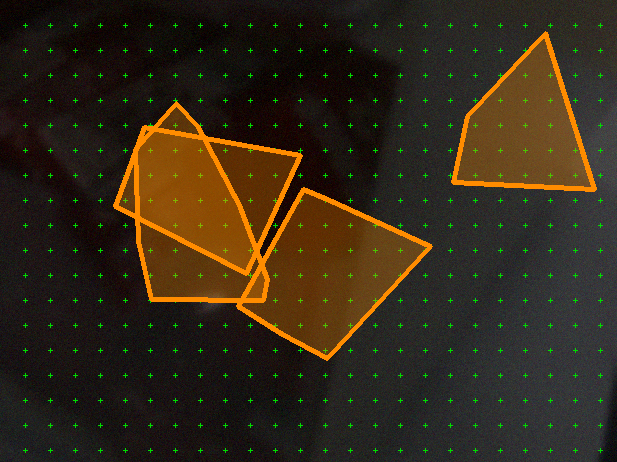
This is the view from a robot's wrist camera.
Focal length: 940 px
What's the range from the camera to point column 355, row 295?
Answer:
4 inches
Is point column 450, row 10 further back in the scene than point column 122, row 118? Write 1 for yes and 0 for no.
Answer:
0
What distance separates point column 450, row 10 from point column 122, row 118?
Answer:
2 inches
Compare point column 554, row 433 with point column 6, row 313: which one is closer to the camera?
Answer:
point column 6, row 313
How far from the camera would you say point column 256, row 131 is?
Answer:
4 inches
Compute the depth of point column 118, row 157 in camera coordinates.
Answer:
5 inches
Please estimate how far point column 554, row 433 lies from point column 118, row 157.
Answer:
4 inches
